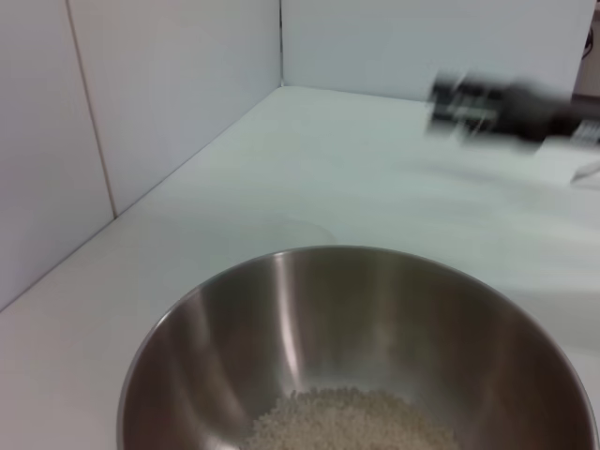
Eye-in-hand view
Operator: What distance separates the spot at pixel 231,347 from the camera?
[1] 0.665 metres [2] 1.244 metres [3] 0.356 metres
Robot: 3
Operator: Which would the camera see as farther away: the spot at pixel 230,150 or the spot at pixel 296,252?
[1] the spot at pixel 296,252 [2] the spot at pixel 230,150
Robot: 2
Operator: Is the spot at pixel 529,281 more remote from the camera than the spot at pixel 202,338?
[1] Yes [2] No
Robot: 1
